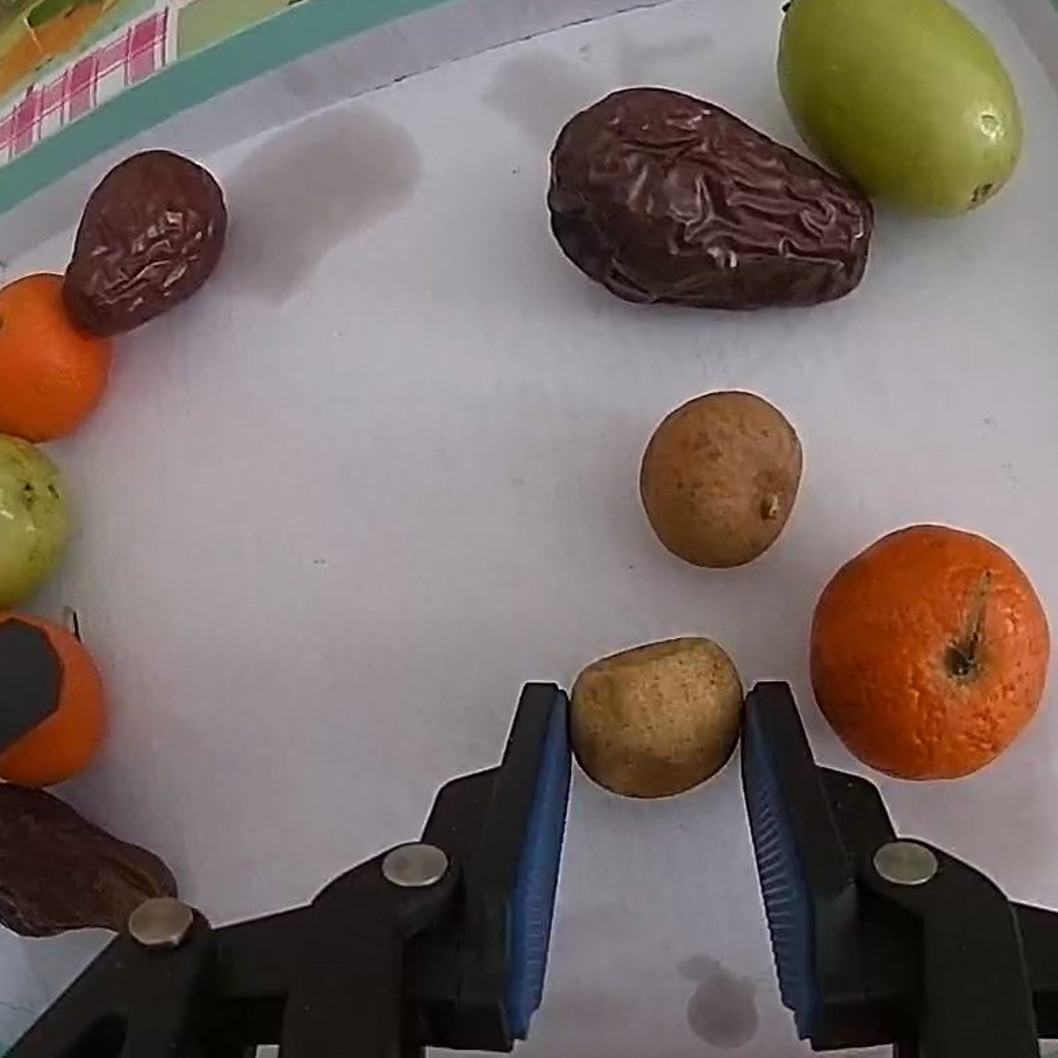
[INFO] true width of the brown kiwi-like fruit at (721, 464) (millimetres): 23
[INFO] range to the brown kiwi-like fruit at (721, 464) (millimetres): 116
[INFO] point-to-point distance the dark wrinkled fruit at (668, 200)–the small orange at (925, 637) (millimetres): 73
